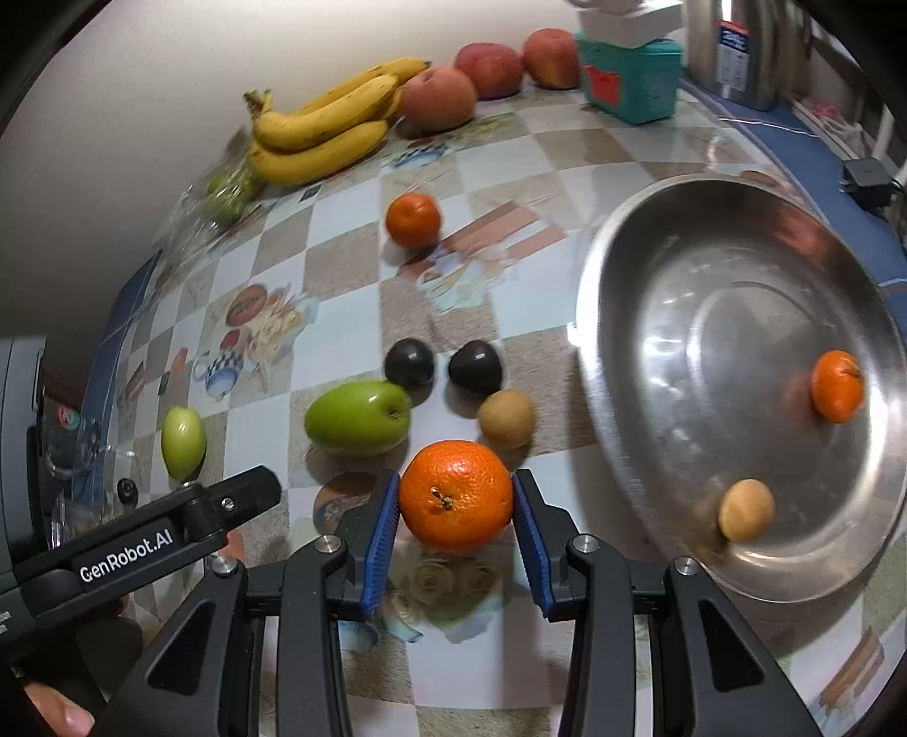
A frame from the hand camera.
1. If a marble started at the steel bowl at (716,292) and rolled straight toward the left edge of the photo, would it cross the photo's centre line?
yes
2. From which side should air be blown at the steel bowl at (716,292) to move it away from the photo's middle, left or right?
left
